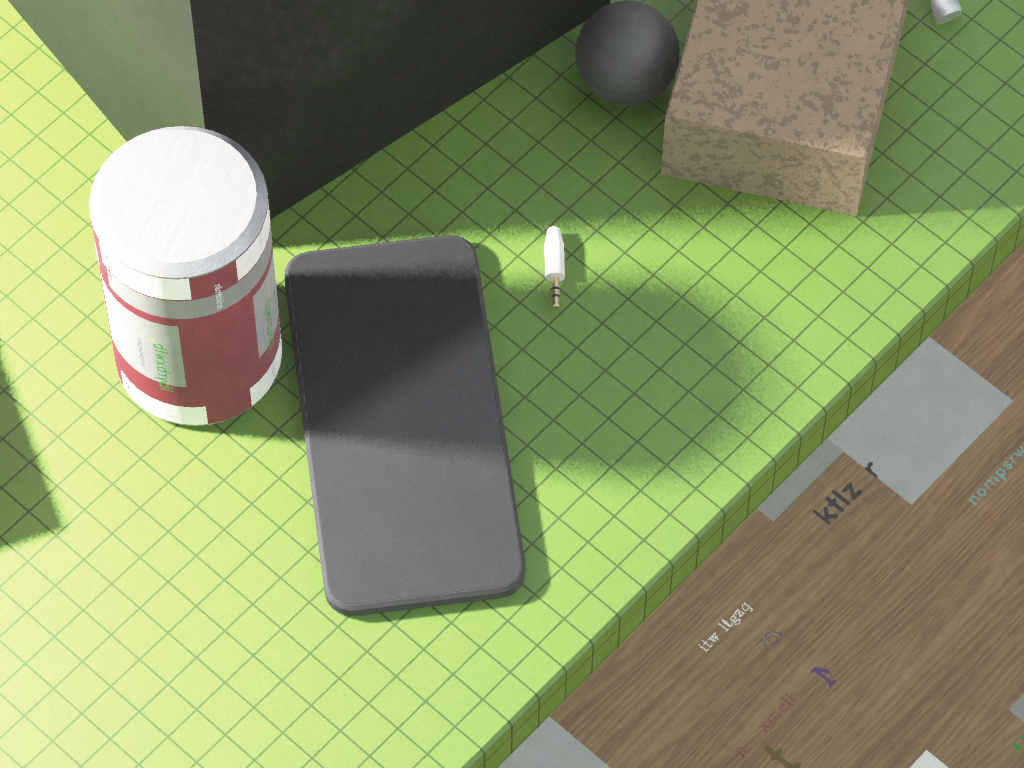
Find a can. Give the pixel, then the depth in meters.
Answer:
(188, 274), 1.399 meters

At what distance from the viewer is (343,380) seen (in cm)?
150.4

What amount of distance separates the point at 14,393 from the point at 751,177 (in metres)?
0.308

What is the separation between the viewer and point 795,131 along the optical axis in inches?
59.76

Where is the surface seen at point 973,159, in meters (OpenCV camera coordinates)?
(0.189, -0.092, 1.566)

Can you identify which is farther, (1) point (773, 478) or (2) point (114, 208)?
(1) point (773, 478)

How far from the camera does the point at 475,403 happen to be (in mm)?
1500

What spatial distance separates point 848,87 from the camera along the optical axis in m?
1.528

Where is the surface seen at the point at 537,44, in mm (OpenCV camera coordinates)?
(11, -141, 1586)

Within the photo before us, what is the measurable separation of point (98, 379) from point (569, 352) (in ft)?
0.614

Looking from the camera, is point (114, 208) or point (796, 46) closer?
point (114, 208)

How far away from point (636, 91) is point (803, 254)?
3.73 inches

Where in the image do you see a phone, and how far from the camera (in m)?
[403,426], 1.495 m

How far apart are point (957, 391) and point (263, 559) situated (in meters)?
0.926

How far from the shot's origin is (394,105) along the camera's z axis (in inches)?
60.84

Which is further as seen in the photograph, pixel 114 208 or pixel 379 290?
pixel 379 290

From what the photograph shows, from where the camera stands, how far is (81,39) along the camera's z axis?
1.539 metres

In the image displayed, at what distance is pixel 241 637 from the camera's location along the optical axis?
1.459 meters

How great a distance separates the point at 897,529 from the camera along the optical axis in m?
2.277
